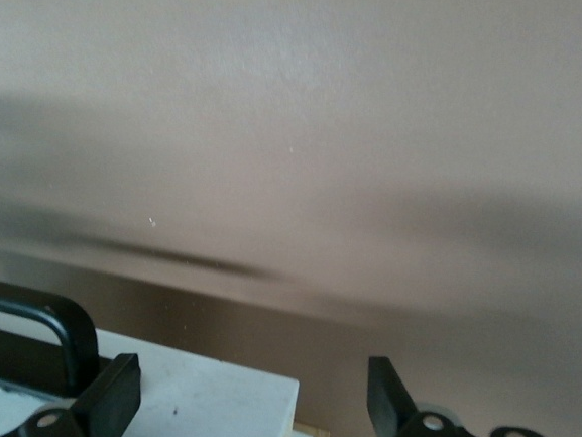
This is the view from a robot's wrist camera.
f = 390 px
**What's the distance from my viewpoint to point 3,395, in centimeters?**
That's 15.9 centimeters.

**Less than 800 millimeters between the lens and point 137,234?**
Yes

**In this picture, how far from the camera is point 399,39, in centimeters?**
23.6 centimeters.

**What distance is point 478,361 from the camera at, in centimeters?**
26.5 centimeters from the camera.

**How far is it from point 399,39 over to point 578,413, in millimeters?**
Approximately 266 millimeters.

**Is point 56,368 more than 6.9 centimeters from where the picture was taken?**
Yes

